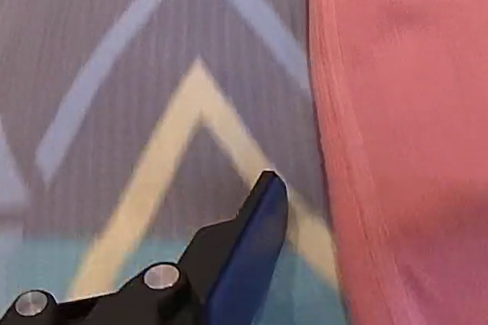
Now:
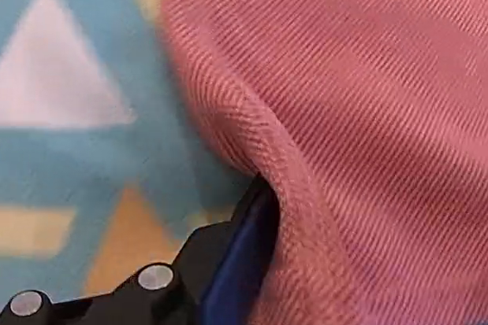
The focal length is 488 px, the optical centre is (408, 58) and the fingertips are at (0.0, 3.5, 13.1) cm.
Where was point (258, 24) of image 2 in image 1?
[449, 273]
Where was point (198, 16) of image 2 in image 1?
[379, 279]
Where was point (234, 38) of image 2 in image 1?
[427, 299]
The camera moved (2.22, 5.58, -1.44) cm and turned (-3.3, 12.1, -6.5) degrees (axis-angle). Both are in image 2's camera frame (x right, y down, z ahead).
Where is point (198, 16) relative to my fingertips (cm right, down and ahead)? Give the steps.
Same point in image 1: (379, 279)
Lens distortion: too large to triangulate
Depth ≈ 11.9 cm
Right of the camera ≈ -5.5 cm
Down from the camera ≈ -1.1 cm
Offset = (right, down, depth) - fingertips = (-5.5, -1.1, 11.9) - (0.0, 3.5, 13.1) = (-5.5, -4.6, -1.2) cm
Between the fingers? no
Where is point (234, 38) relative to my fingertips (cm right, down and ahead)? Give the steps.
Same point in image 1: (427, 299)
Lens distortion: too large to triangulate
Depth ≈ 12.2 cm
Right of the camera ≈ -4.6 cm
Down from the camera ≈ -0.5 cm
Offset = (right, down, depth) - fingertips = (-4.6, -0.5, 12.2) - (0.0, 3.5, 13.1) = (-4.6, -4.0, -0.9) cm
Between the fingers? no
